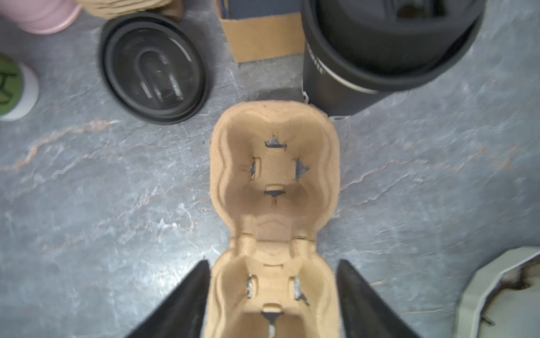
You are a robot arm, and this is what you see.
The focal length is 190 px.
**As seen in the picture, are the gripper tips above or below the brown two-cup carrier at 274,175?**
Below

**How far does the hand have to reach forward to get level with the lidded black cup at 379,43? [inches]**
~1.4 inches

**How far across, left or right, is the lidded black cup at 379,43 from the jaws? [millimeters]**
Right by 48 millimeters

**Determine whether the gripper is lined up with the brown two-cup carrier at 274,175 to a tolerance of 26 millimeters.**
Yes

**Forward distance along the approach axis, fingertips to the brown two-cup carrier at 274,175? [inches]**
~4.4 inches

